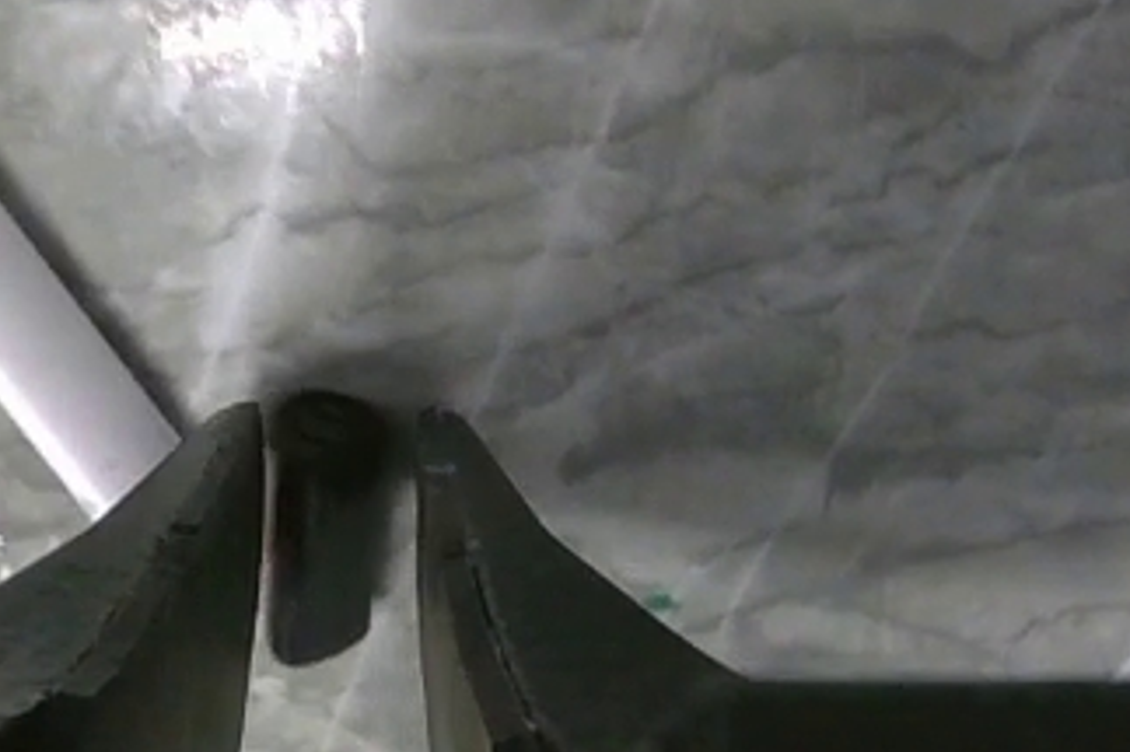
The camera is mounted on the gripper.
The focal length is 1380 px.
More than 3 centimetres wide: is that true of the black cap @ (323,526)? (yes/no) no
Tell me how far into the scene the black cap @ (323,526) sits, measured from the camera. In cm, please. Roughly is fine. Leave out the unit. 15
